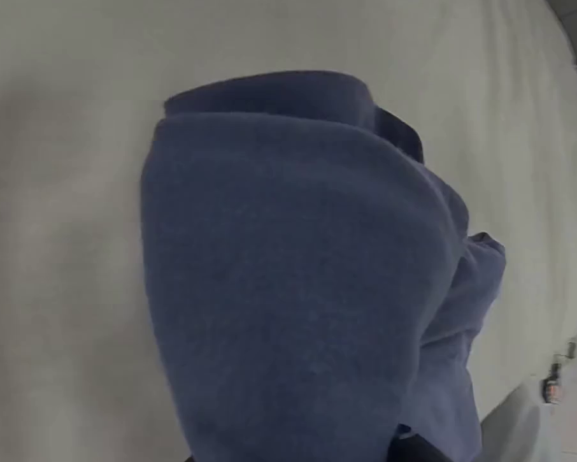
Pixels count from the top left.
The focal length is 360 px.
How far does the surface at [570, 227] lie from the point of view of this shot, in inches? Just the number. 17.9
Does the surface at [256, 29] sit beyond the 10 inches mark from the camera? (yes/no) No.
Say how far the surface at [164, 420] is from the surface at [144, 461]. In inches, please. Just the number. 0.7
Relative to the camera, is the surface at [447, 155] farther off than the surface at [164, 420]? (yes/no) Yes.
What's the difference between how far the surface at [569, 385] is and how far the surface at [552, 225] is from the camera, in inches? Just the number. 51.9
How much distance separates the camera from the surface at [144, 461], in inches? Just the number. 4.3
